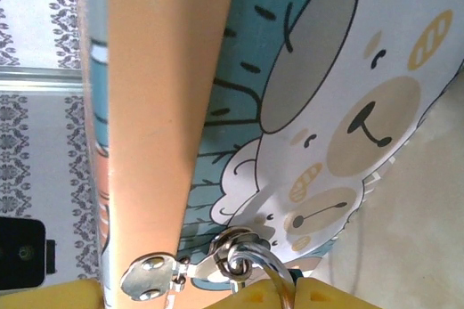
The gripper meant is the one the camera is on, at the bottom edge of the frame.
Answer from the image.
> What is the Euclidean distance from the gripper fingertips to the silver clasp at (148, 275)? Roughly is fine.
4 cm.
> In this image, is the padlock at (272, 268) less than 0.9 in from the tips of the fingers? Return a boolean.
True
